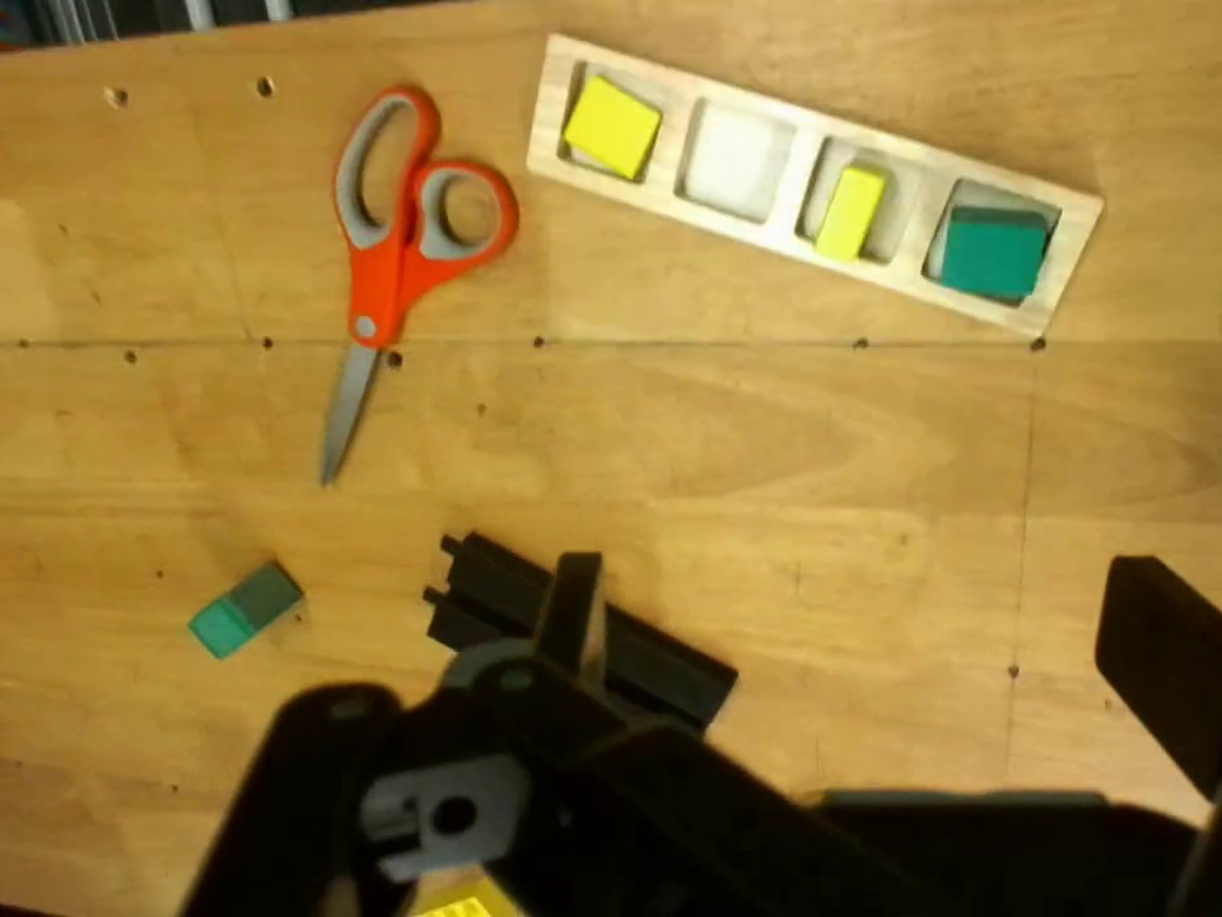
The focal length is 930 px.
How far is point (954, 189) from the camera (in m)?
0.342
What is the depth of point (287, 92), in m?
0.410
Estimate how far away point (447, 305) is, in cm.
42.9
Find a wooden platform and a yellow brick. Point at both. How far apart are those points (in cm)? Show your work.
Wooden platform: pixel (861, 482), depth ≈ 40.6 cm
Yellow brick: pixel (611, 125), depth ≈ 36.2 cm
Gap in the image plane ≈ 17.4 cm
Depth gap = 40.6 − 36.2 = 4.4 cm
Total distance = √(gap in the image plane² + depth gap²) = √(17.4² + 4.4²) = 17.9 cm
